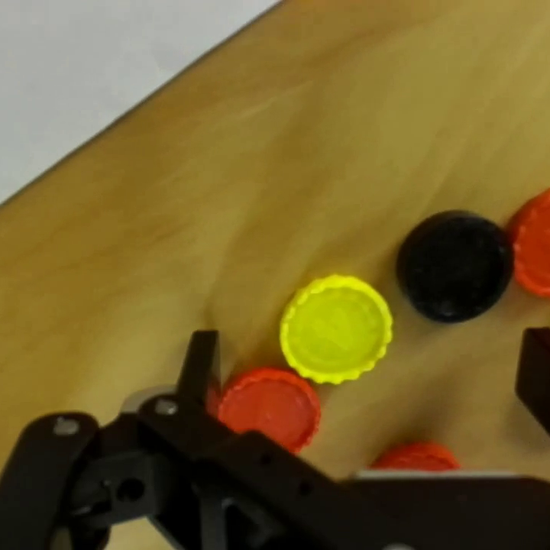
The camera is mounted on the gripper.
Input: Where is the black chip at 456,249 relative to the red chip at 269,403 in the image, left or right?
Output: right
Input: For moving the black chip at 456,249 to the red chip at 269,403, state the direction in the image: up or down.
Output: down
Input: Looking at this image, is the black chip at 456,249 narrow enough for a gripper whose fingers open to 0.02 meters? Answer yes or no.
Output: no
